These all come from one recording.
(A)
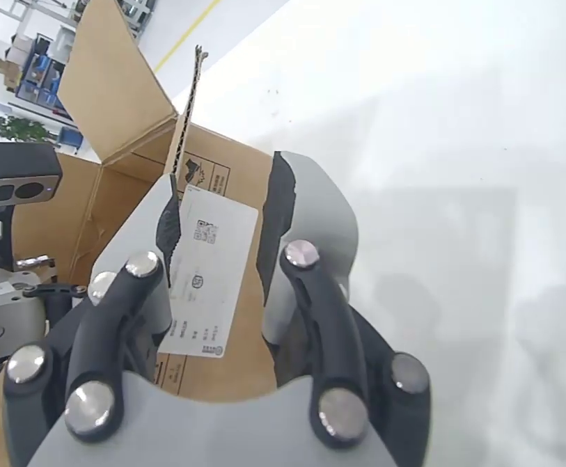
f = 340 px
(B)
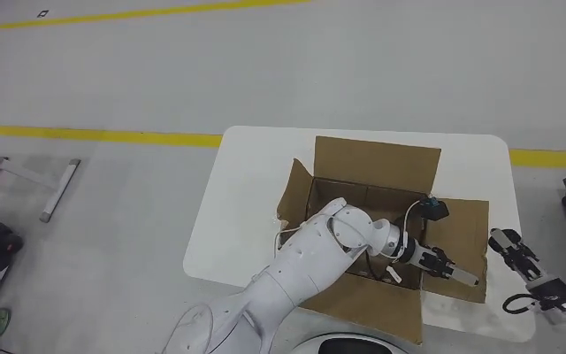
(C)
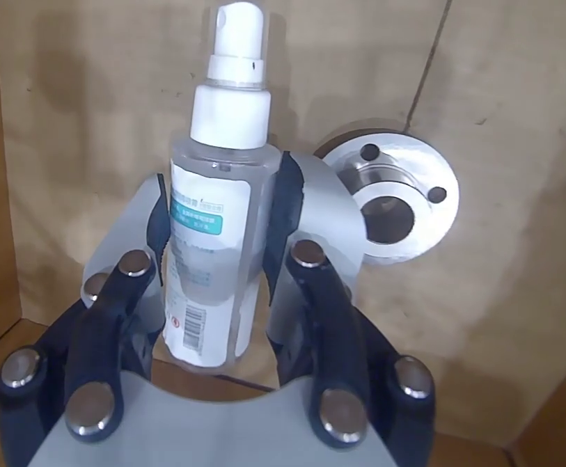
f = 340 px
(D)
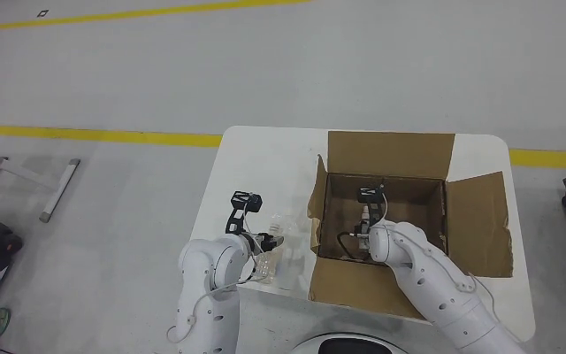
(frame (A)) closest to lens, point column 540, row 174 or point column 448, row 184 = Point column 540, row 174
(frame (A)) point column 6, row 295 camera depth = 20 cm
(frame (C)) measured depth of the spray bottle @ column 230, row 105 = 9 cm
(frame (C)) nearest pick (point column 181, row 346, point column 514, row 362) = Point column 181, row 346
